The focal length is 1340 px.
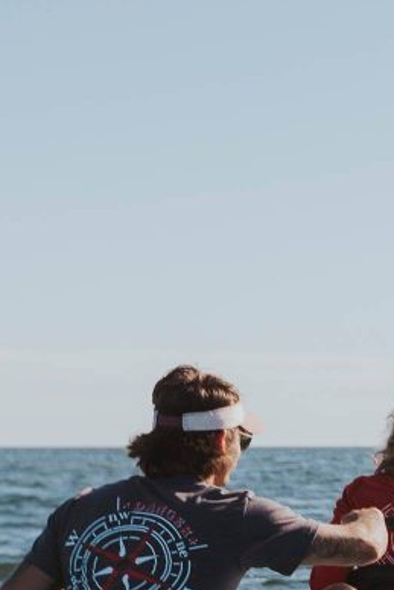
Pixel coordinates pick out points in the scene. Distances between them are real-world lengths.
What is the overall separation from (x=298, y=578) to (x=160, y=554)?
6881 mm

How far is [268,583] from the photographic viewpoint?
1063 cm

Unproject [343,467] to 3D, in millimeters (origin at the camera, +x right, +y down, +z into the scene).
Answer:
(4571, 5440, 41638)

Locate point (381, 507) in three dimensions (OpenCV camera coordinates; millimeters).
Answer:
(778, 902, 5609)

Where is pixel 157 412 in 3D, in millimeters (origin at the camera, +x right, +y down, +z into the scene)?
(-132, 403, 4554)

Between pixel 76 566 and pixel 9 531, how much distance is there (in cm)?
1147

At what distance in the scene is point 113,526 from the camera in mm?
4423

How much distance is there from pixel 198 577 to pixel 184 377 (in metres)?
0.66

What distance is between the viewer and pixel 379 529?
188 inches

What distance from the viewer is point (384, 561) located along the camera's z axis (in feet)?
18.8

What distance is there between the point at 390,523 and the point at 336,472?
3112 centimetres

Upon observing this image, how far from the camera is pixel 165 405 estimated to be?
14.9 ft

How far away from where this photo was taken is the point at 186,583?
175 inches

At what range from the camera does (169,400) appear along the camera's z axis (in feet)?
14.9

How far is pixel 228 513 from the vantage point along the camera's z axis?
4379mm

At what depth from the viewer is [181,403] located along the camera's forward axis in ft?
14.8

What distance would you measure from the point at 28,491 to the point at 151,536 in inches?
895

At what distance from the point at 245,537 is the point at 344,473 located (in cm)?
3106
